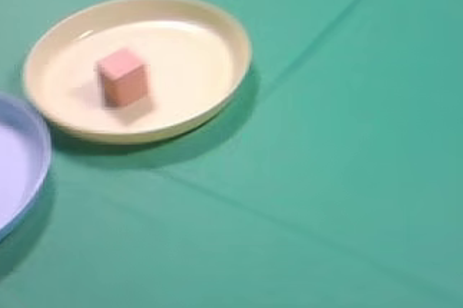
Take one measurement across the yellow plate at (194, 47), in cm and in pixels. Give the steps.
True size: about 19.0 cm
Edge pixels: (25, 69), (247, 69)
Size in pixels = 247 - 25 = 222 px
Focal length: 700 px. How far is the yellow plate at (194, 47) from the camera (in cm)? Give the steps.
Depth = focal length * true size / size in pixels = 700 * 19.0 / 222 = 59.9 cm
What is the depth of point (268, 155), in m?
0.549
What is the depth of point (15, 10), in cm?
69.3
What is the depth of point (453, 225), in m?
0.496
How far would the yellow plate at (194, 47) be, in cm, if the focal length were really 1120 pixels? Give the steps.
Depth = focal length * true size / size in pixels = 1120 * 19.0 / 222 = 95.9 cm
